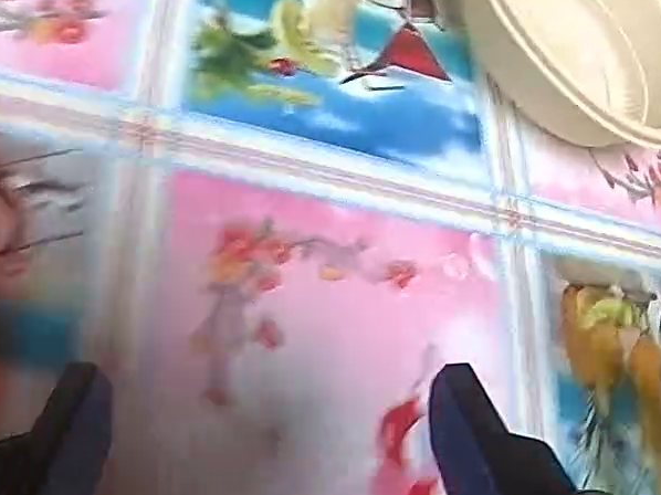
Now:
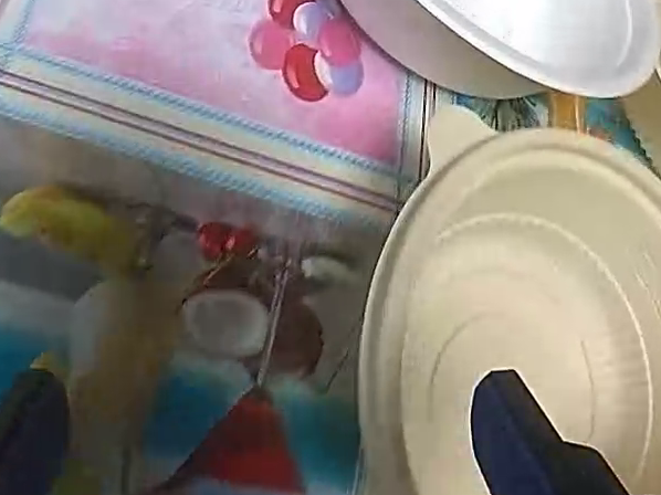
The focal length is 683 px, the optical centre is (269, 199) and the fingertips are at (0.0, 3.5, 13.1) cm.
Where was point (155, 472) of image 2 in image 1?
[364, 59]
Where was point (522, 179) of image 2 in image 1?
out of view
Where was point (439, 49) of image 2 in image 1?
out of view
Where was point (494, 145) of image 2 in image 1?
out of view
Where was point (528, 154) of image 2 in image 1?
out of view
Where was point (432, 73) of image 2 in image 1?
out of view
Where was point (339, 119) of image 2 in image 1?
out of view
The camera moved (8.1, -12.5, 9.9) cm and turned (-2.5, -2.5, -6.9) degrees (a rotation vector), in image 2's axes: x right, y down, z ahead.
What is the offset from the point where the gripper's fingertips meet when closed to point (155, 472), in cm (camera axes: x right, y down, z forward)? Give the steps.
Match in image 1: (364, 59)
Lens distortion: large, but it has little effect on this depth
Corrected for the turn = (364, 59) rotated by (2.5, 2.5, 6.9) degrees = (414, 41)
Parallax in y = 41 - 472 = -431 px
Pixels from centre = 41 - 199 = -158 px
Depth = (focal length · move down - pixels from centre · move ahead) / parallax = (683 · (-12.5) - (-158) · 9.9) / (-431) = (-8537.5 - (-1564.2)) / (-431) = -6973.3 / (-431) = 16.2 cm
Right of the camera ≈ -2.9 cm
Down from the camera ≈ 6.9 cm
From the fingertips = (right, down, depth) - fingertips = (-2.9, 6.9, 16.2) - (0.0, 3.5, 13.1) = (-2.9, 3.4, 3.1) cm
Between the fingers? no
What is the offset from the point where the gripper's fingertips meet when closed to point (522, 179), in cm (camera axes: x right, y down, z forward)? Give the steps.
Match in image 1: out of view, so can't triangulate
Depth by eye ≈ 17.3 cm
Right of the camera ≈ 6.7 cm
Down from the camera ≈ -0.5 cm
From the fingertips = (right, down, depth) - fingertips = (6.7, -0.5, 17.3) - (0.0, 3.5, 13.1) = (6.7, -4.0, 4.2) cm
Between the fingers? no
